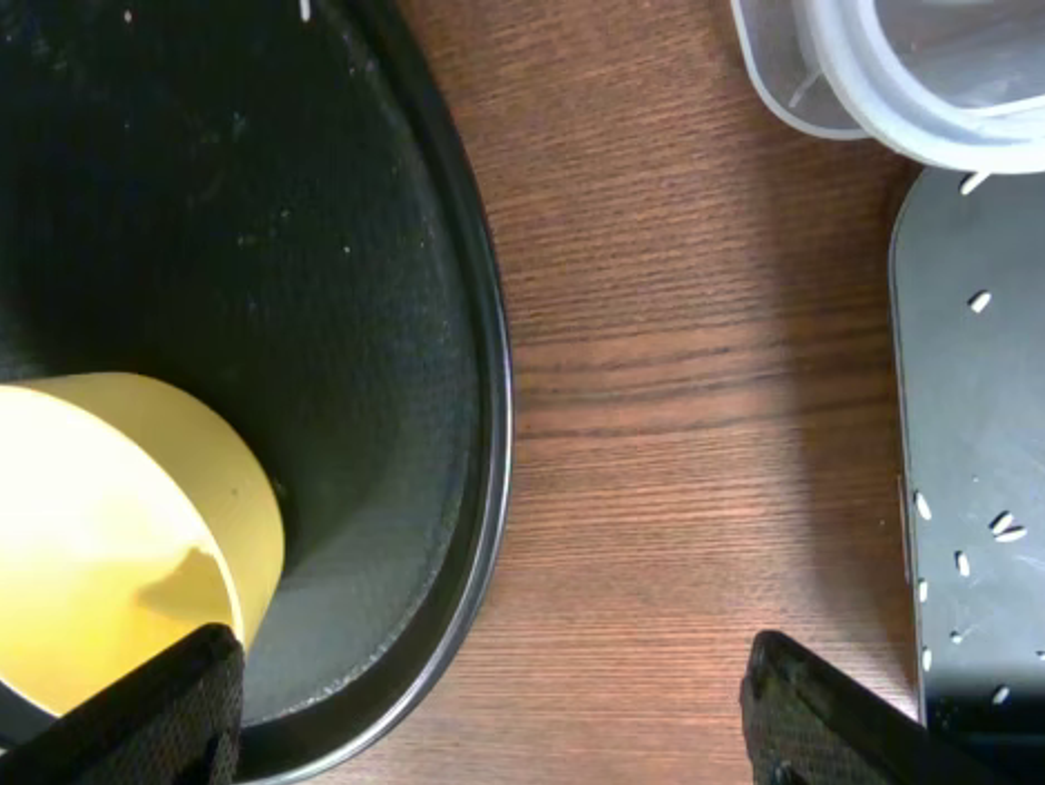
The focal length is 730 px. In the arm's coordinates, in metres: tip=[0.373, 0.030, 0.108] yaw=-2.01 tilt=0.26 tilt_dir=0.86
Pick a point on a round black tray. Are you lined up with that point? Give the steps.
Round black tray: pixel (174, 168)
Spot straight below the gripper: (594, 382)
Error right in the image ~ -0.120 m
Error up in the image ~ 0.055 m
Image right, in the arm's axes = (cos(yaw), sin(yaw)) = (cos(-2.01), sin(-2.01)) = (-0.425, -0.905)
Image up, in the arm's axes = (-sin(yaw), cos(yaw)) = (0.905, -0.425)
Move = error right * image right + error up * image up = -0.120 * (-0.425, -0.905) + 0.055 * (0.905, -0.425) = (0.101, 0.085) m
Target = tip + move = (0.373, 0.030) + (0.101, 0.085) = (0.474, 0.115) m
Length of the move = sqrt(0.101**2 + 0.085**2) = 0.132 m
Lined up (within 0.02 m)? 0.132 >= 0.02, so no
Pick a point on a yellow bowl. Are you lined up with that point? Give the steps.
Yellow bowl: pixel (90, 478)
Spot straight below the gripper: (594, 382)
Error right in the image ~ -0.164 m
Error up in the image ~ -0.044 m
Image right, in the arm's axes = (cos(yaw), sin(yaw)) = (cos(-2.01), sin(-2.01)) = (-0.425, -0.905)
Image up, in the arm's axes = (-sin(yaw), cos(yaw)) = (0.905, -0.425)
Move = error right * image right + error up * image up = -0.164 * (-0.425, -0.905) + (-0.044) * (0.905, -0.425) = (0.030, 0.167) m
Target = tip + move = (0.373, 0.030) + (0.030, 0.167) = (0.403, 0.197) m
Length of the move = sqrt(0.030**2 + 0.167**2) = 0.170 m
Lined up (within 0.02 m)? 0.170 >= 0.02, so no
